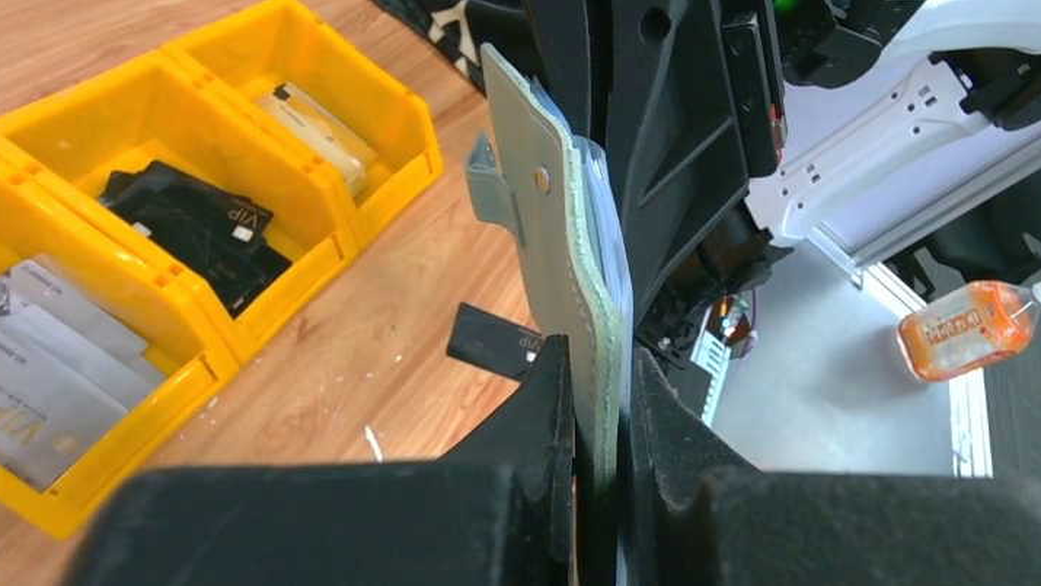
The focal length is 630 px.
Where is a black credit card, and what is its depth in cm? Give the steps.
Position in the image: (497, 340)
Edge pixels: (483, 369), (503, 319)
Size in pixels = √((503 − 483)² + (369 − 319)²) = 54 px
True size ≈ 4.8 cm
Distance = focal length × true size ÷ size in pixels = 630 × 4.8 ÷ 54 = 56.0 cm
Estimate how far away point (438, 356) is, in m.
0.50
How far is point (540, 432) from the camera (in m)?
0.09
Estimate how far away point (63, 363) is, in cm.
35.5
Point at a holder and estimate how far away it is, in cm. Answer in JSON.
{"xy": [558, 239], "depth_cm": 11.9}
